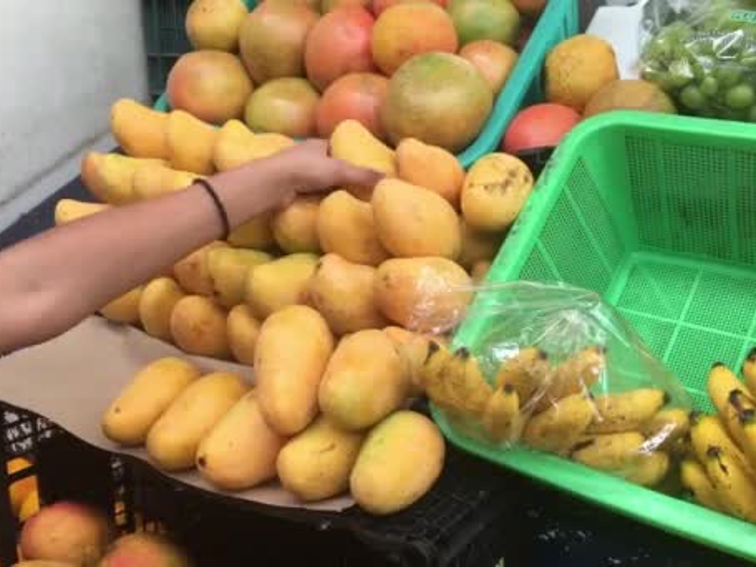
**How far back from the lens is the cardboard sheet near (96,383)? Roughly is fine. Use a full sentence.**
In this image, the depth of the cardboard sheet near (96,383) is roughly 1.5m.

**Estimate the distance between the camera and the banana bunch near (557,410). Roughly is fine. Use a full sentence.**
As far as I can tell, the banana bunch near (557,410) is 1.3m from the camera.

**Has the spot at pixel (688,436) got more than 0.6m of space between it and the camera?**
yes

